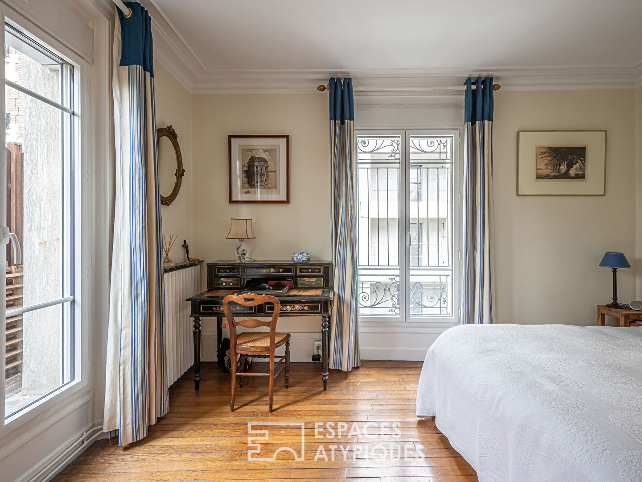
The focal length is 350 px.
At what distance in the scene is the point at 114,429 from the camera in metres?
2.24

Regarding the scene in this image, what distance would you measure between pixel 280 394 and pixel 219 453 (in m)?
0.81

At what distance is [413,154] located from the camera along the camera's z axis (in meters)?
3.58

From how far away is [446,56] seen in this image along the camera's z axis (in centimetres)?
305

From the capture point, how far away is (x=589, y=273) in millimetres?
3373

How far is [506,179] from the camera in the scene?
3.42m

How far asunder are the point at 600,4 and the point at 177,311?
3938mm

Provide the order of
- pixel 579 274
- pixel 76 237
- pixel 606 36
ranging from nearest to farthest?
pixel 76 237 → pixel 606 36 → pixel 579 274

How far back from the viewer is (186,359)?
3.29 meters

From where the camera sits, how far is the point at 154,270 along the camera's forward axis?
234 centimetres

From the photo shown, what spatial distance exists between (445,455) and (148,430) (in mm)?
1920

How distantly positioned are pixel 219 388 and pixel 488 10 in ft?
11.8

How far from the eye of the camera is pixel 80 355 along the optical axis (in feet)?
7.13

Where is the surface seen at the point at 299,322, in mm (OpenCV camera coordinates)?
(-214, 849, 3604)

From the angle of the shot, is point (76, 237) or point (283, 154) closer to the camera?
point (76, 237)

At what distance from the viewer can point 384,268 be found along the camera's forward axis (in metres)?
3.63

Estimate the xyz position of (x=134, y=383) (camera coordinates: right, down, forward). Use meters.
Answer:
(-1.15, 0.87, 2.19)

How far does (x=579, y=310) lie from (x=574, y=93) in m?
2.18

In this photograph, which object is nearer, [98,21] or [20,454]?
[20,454]

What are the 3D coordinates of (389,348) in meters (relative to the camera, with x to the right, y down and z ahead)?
(0.73, 1.13, 3.60)

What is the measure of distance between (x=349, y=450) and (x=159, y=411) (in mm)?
1341

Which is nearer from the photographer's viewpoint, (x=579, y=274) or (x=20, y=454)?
(x=20, y=454)

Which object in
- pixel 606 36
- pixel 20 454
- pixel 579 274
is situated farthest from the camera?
pixel 579 274
